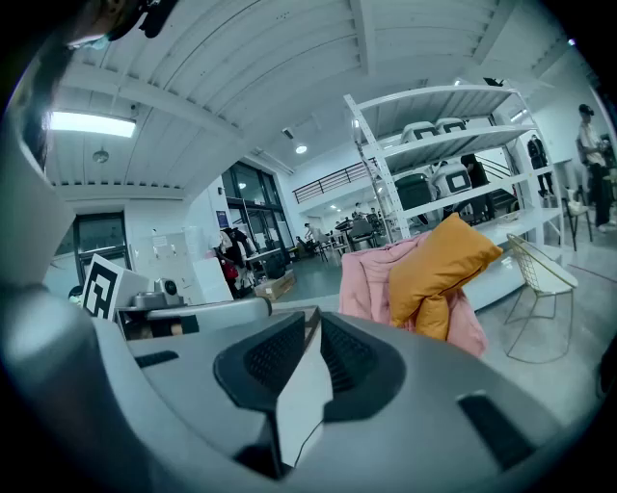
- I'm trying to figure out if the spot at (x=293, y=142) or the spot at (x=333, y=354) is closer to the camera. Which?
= spot at (x=333, y=354)
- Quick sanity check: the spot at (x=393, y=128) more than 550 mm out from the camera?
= Yes.
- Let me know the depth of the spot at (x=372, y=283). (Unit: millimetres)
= 876
